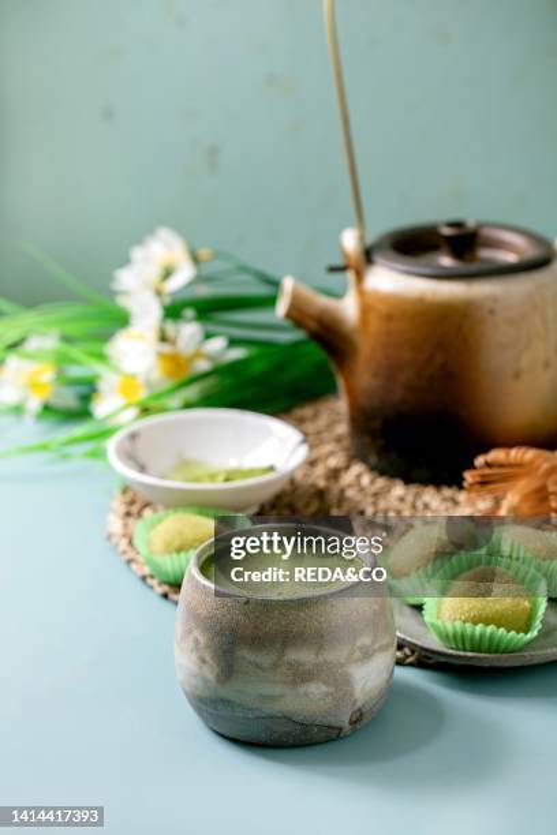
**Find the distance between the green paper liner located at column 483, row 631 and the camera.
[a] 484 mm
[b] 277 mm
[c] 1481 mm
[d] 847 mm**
[d] 847 mm

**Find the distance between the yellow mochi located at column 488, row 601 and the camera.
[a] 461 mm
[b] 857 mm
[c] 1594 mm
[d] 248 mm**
[b] 857 mm

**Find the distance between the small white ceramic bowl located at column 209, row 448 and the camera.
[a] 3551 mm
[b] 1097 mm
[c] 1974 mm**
[b] 1097 mm

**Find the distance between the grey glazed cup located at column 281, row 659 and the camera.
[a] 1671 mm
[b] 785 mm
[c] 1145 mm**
[b] 785 mm

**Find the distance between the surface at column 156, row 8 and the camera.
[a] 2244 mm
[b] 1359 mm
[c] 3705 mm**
[b] 1359 mm

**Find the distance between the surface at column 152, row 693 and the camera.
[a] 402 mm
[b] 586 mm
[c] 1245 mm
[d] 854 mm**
[d] 854 mm

